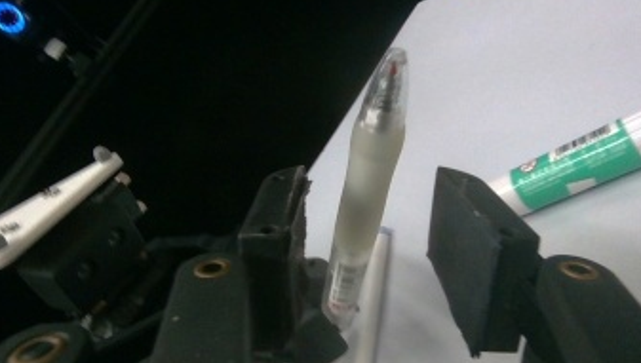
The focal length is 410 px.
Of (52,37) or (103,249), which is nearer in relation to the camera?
(103,249)

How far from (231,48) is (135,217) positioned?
0.962 meters

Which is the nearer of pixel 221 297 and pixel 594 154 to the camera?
pixel 221 297

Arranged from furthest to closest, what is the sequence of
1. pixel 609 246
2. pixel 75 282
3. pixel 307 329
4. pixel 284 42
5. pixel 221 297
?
pixel 284 42 > pixel 609 246 > pixel 75 282 > pixel 307 329 > pixel 221 297

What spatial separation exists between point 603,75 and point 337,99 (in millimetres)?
976

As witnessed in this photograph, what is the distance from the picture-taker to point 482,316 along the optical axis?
79 millimetres

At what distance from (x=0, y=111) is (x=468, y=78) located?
1.026 metres

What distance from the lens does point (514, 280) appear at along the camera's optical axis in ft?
0.244

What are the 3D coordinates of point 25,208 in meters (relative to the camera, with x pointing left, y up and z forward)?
(0.120, -0.011, 0.169)

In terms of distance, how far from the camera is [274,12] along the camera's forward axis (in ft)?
3.648

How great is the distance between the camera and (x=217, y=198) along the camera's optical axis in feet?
3.559

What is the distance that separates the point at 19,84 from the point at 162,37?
333 millimetres

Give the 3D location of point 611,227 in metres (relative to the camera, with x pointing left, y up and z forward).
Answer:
(-0.137, -0.021, 0.191)

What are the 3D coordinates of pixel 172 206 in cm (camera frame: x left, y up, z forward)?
(37.2, -6.2, 104.3)

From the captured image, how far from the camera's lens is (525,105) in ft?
0.932

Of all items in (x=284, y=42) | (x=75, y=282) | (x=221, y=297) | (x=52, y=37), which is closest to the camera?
(x=221, y=297)

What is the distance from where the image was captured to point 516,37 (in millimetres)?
341

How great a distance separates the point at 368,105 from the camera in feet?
0.289

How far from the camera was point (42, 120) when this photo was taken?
96.5 centimetres

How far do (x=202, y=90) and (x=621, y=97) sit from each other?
96.7cm

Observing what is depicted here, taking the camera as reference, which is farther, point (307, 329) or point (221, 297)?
point (307, 329)

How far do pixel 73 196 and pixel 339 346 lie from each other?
118 millimetres

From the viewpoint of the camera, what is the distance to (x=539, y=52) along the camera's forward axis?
0.306m
